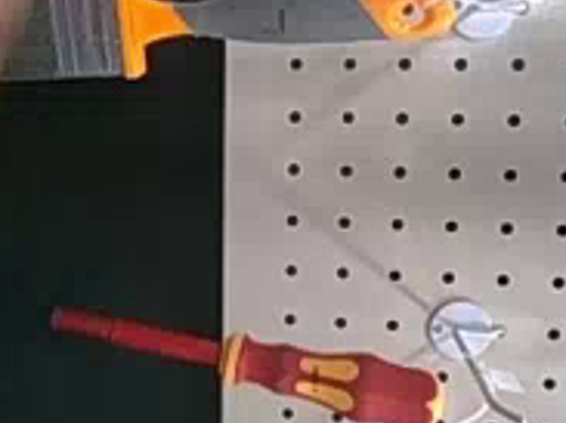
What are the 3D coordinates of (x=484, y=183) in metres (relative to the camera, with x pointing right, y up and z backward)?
(0.107, 0.015, -0.370)

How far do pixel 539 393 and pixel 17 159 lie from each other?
1.101 ft

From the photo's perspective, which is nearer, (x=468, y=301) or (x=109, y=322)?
(x=109, y=322)

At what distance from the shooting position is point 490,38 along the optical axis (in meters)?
0.357

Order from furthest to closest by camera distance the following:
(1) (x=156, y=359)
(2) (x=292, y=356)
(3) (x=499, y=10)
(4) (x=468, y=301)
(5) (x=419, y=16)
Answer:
(1) (x=156, y=359) → (4) (x=468, y=301) → (3) (x=499, y=10) → (2) (x=292, y=356) → (5) (x=419, y=16)

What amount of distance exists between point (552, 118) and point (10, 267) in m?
0.329

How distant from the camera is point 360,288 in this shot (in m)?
0.384

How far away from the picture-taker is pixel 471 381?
0.388m

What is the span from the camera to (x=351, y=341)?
1.277 feet

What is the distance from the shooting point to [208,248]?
1.322 feet

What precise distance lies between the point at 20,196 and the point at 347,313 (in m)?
0.213

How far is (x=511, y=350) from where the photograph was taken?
0.383m

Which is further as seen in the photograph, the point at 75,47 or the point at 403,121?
the point at 403,121

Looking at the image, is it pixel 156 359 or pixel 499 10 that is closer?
pixel 499 10

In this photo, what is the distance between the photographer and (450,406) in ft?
1.283

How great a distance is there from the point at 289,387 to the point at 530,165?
17.7 cm

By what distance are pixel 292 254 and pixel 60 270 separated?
148 mm

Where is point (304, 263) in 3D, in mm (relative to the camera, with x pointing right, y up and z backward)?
(11, -30, -384)

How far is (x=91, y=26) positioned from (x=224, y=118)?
4.49 inches

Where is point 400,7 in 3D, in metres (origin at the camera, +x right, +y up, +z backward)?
(0.048, 0.084, -0.279)

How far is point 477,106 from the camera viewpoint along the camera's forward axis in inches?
14.32

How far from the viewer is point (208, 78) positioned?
0.385m

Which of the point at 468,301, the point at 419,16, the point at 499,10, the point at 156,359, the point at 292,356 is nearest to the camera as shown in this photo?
the point at 419,16
